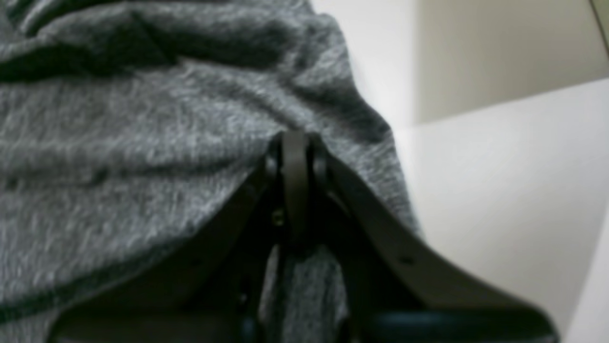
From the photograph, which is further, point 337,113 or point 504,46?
point 504,46

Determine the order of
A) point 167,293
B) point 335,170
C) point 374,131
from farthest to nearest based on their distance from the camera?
point 374,131
point 335,170
point 167,293

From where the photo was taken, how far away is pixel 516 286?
125 millimetres

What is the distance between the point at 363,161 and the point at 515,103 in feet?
0.34

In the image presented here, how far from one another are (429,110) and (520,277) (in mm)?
93

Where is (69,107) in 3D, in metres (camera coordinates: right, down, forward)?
(-0.098, -0.027, 0.107)

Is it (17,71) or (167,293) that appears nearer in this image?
(167,293)

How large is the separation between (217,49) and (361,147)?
7.8 centimetres

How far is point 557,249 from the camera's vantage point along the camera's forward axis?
0.435 feet

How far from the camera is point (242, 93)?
0.12 m

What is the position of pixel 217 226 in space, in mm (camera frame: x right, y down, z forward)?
(-23, 14, 68)

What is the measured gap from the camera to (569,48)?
0.16 m

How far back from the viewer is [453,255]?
12.2 centimetres

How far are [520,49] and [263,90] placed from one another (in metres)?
0.16

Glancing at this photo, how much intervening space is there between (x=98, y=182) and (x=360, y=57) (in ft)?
0.43

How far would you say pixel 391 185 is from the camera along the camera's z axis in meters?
0.12

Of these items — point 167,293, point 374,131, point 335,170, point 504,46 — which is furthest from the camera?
point 504,46

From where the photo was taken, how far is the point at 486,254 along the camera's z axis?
0.411ft

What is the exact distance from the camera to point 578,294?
0.13 meters

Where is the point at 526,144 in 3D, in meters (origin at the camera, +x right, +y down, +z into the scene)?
(0.121, -0.015, 0.142)

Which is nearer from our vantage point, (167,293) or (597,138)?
(167,293)

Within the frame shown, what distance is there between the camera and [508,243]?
12.8 cm
